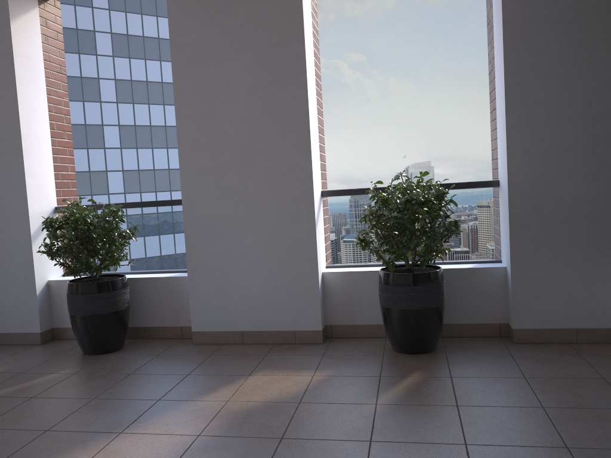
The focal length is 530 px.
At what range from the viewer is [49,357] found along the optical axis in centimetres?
390

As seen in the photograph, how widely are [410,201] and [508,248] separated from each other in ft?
2.97

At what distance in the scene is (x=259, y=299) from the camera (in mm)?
3884

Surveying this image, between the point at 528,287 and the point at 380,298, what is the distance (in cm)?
99

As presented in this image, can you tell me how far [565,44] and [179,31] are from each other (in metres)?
2.62

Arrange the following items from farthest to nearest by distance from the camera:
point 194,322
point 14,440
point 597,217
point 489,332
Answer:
point 194,322 → point 489,332 → point 597,217 → point 14,440

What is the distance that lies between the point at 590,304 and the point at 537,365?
67 centimetres

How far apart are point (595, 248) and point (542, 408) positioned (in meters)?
1.37

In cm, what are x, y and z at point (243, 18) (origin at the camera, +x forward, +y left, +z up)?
(374, 44, 149)

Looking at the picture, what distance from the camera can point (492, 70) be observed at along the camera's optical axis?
3.88 metres

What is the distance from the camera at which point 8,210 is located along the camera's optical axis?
423 cm

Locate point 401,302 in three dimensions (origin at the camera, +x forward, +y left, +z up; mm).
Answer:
(3379, -615, -471)

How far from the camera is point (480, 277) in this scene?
12.2 ft

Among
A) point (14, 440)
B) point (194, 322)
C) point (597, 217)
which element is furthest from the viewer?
point (194, 322)

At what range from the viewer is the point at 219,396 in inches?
116

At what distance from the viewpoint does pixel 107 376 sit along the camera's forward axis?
3402 millimetres

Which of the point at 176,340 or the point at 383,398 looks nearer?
the point at 383,398

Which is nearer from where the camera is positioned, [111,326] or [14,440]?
[14,440]

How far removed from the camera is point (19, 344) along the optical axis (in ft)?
14.1

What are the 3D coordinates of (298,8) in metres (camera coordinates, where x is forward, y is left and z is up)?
(3.66, 0.05, 1.53)

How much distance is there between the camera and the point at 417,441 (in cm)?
228

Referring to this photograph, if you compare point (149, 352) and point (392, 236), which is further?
point (149, 352)

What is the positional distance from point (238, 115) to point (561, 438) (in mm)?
2790
